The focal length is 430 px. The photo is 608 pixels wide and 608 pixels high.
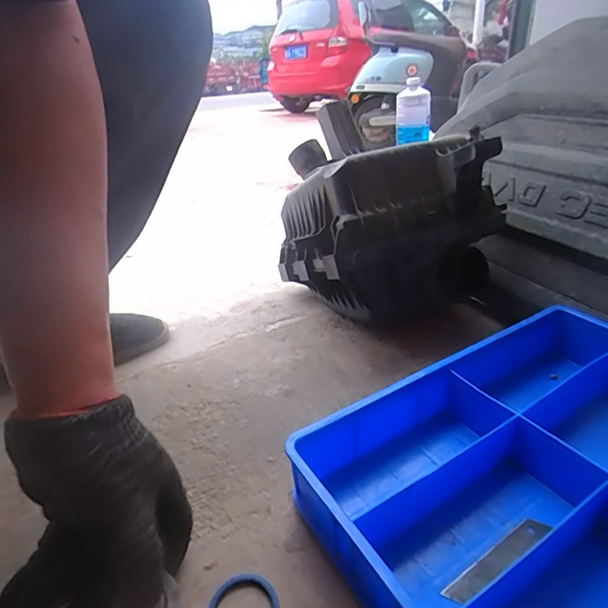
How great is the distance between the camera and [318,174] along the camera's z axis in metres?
0.498

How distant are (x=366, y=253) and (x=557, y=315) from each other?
0.212 meters

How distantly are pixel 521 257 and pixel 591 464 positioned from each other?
0.963ft

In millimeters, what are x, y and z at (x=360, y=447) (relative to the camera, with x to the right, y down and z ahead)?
(48, 122, 366)

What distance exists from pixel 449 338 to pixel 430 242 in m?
0.122

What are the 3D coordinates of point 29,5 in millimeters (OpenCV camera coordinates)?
(-160, -174, 252)

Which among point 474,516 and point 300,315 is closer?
point 474,516

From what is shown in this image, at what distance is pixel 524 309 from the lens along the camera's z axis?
530 mm

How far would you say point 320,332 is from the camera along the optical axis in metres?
0.567

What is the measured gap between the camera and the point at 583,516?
0.949 ft

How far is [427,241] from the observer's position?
0.484 meters

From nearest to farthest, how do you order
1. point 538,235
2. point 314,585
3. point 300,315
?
point 314,585
point 538,235
point 300,315

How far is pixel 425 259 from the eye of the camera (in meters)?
0.502

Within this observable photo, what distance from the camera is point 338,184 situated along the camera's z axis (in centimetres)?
46.8

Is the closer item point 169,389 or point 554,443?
point 554,443

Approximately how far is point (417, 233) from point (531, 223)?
0.154m

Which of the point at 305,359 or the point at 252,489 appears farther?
the point at 305,359

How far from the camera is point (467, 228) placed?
50.1 centimetres

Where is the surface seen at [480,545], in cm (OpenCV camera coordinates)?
(12.3, 16.8, 30.1)

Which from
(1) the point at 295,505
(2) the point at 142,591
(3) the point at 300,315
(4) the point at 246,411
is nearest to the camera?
(2) the point at 142,591

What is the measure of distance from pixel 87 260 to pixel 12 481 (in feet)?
0.803

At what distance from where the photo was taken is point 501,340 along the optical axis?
0.436 m

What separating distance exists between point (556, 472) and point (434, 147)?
0.346 meters
